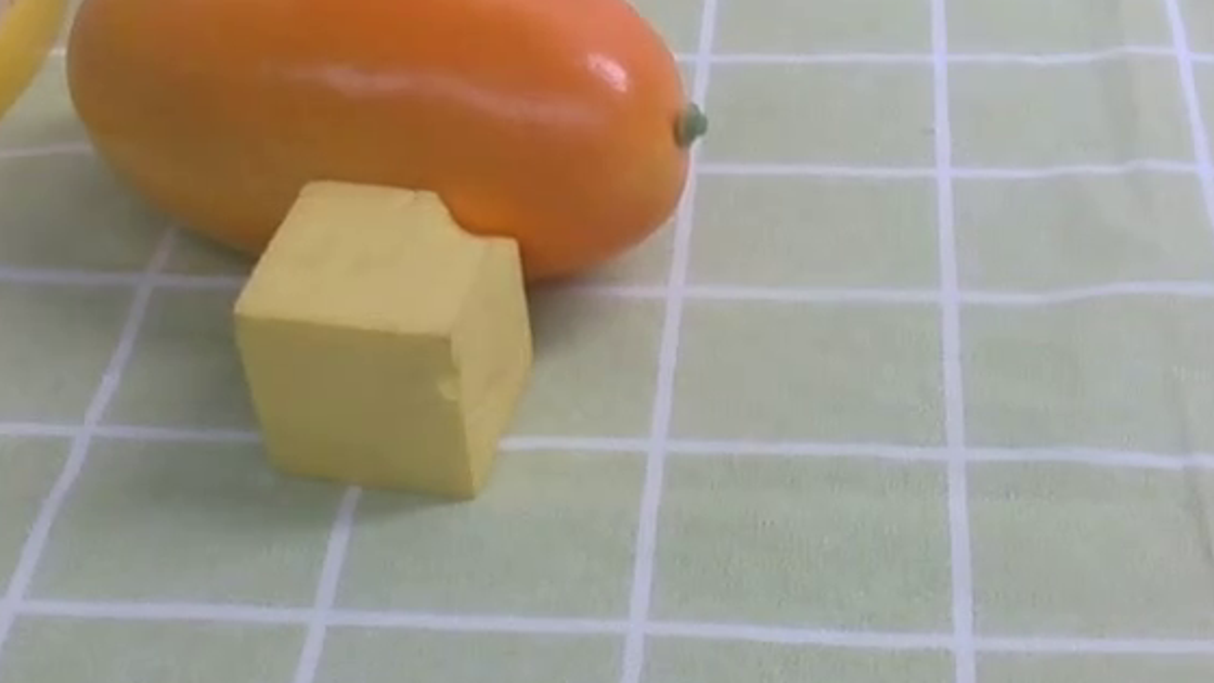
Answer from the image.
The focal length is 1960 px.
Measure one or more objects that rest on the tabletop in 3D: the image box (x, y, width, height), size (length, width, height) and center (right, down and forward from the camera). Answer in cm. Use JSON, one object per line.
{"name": "yellow cube", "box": [234, 182, 297, 317], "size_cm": [3.8, 3.5, 3.4], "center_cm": [-3.3, 0.2, 31.5]}

